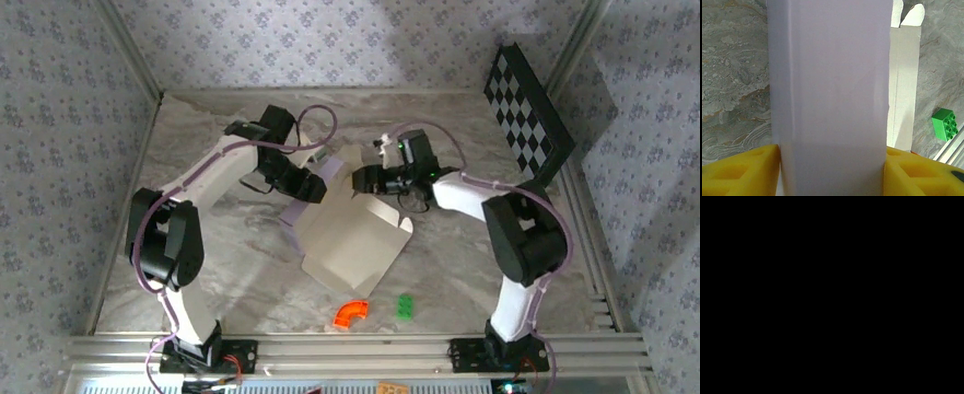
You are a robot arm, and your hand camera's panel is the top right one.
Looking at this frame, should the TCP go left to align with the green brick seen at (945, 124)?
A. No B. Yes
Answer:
A
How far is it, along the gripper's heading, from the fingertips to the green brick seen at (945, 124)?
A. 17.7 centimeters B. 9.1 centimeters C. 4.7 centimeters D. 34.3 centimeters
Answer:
A
